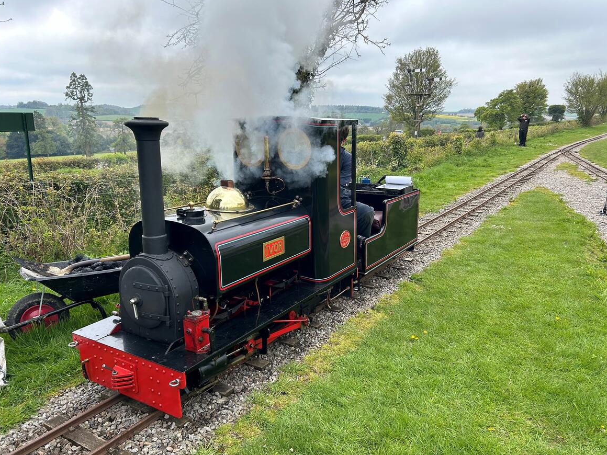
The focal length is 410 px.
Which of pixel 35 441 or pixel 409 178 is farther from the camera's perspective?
pixel 409 178

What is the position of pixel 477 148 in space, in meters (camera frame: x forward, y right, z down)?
(24.40, 10.45, -4.76)

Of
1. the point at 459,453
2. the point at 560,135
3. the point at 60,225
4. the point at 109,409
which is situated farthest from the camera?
the point at 560,135

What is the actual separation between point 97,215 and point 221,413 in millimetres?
5064

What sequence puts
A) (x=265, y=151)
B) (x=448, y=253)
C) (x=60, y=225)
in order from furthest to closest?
(x=448, y=253) > (x=60, y=225) > (x=265, y=151)

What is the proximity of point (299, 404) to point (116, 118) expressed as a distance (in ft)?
11.9

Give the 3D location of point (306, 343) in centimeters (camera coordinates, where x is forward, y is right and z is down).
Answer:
(476, 3, 136)

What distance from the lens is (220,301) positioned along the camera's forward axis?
164 inches

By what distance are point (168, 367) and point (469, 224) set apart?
8689mm

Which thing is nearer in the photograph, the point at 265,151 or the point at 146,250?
the point at 146,250

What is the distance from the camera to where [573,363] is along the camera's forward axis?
419 centimetres

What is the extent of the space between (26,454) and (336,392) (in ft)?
8.20

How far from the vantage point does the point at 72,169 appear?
381 inches

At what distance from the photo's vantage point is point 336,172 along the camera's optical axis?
4868 mm

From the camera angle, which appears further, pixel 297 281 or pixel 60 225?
pixel 60 225

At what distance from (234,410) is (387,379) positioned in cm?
148

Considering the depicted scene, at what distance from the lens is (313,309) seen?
18.1 feet

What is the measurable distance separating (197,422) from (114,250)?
452cm

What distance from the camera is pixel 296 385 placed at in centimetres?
396

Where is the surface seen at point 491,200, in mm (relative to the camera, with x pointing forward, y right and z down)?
(12708, 5889, -842)

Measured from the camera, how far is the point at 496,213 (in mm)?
11218

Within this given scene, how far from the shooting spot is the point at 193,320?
3.37 metres

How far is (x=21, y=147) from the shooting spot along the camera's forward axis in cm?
858
